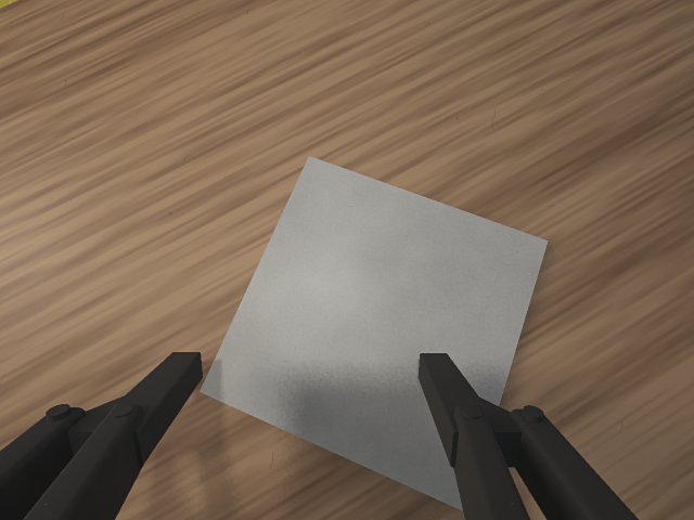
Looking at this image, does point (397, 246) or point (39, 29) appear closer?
point (397, 246)

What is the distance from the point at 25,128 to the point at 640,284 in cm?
27.2

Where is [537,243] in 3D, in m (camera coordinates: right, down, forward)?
(0.076, -0.007, 0.144)

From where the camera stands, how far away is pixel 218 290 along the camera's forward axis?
0.481ft

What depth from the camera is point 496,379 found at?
0.134m

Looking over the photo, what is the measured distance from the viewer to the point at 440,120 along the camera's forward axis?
0.160 m

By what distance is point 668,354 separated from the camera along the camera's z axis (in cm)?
13.6

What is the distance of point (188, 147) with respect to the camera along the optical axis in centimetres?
16.1

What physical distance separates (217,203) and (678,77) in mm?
210

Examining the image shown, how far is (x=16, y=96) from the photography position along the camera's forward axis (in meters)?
0.170

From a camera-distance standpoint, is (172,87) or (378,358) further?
(172,87)

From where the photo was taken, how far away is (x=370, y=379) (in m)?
0.135

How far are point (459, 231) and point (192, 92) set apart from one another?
0.445 ft

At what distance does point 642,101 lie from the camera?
15.9cm

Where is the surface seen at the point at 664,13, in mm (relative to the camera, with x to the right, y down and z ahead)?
(148, -115, 169)

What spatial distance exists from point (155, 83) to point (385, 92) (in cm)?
10.7
